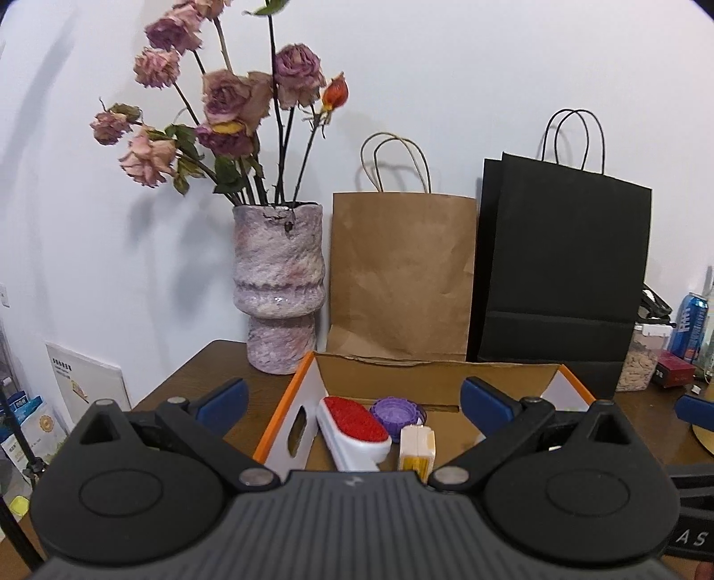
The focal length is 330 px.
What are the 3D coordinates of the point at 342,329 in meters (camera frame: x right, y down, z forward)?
(-0.019, 0.047, 0.491)

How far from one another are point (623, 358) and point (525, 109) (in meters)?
0.405

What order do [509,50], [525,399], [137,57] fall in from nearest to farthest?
[525,399] → [137,57] → [509,50]

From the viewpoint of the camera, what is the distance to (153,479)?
50 mm

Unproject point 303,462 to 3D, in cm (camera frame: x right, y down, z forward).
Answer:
(-5.0, 15.8, 28.9)

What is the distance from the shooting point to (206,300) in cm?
57.6

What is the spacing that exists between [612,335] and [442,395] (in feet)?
0.875

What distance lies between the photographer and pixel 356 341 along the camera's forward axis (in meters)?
0.479

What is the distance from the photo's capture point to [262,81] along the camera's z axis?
0.910 ft

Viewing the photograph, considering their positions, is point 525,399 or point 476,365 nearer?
point 525,399

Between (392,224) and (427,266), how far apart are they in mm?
73

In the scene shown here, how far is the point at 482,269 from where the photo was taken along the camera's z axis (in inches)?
16.88

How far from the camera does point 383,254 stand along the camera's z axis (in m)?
0.447

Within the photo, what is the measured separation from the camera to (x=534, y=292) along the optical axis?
1.240 ft

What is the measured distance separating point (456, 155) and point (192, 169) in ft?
1.208

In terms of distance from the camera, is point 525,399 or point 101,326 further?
point 101,326

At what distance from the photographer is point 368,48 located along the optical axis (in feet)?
1.349

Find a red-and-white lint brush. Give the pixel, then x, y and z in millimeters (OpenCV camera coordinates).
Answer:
(355, 431), at (0, 115, 273)
